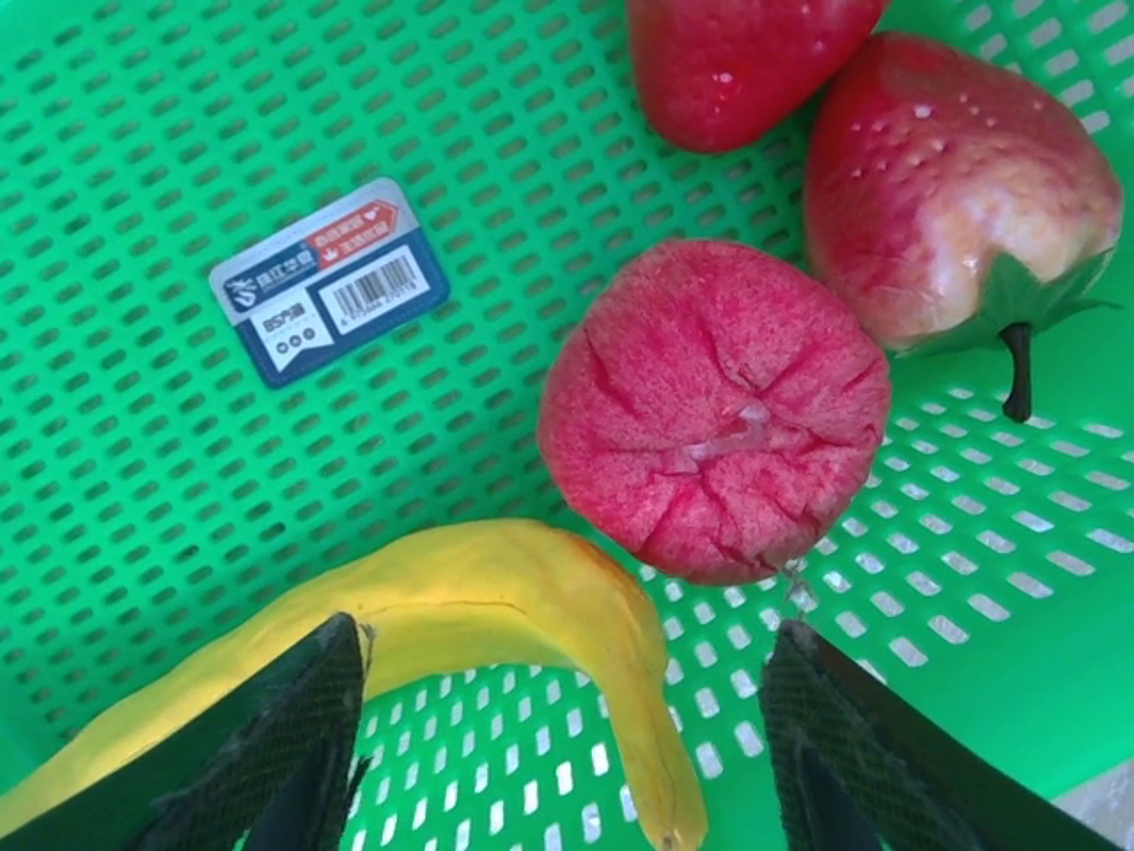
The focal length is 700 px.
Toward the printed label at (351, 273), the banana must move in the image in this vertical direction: up.
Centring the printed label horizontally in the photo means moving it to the right.
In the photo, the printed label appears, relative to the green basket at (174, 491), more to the right.
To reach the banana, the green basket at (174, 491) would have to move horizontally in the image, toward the right.
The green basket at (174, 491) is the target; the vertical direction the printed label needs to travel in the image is down.
